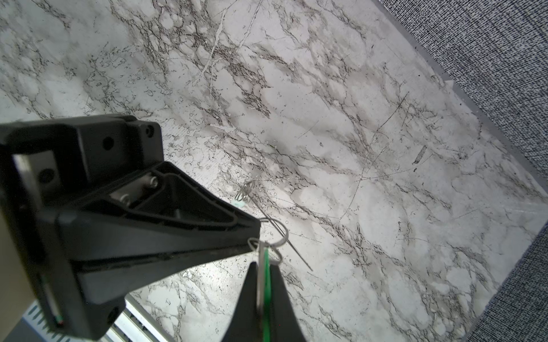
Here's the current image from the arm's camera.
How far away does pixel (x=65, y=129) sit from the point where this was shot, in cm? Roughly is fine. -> Roughly 9 cm.
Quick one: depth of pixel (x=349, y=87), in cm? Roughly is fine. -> 38 cm, roughly.
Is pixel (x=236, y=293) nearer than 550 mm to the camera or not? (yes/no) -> yes
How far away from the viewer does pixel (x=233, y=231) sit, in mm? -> Pixel (x=233, y=231) sits about 98 mm away.
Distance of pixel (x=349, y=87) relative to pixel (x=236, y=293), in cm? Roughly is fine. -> The distance is about 43 cm.
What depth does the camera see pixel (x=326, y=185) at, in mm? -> Depth: 369 mm.
